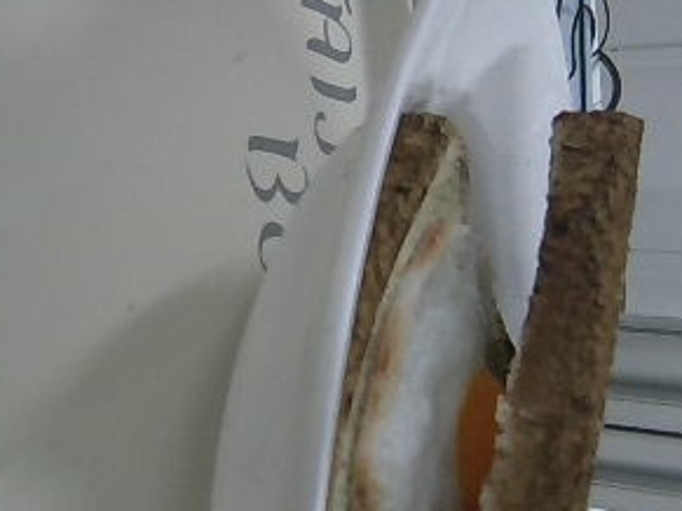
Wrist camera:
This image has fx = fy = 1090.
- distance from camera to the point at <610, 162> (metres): 0.19
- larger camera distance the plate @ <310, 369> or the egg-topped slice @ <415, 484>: egg-topped slice
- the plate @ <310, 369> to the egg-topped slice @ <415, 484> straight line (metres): 0.05
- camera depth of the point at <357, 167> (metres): 0.17
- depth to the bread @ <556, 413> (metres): 0.18
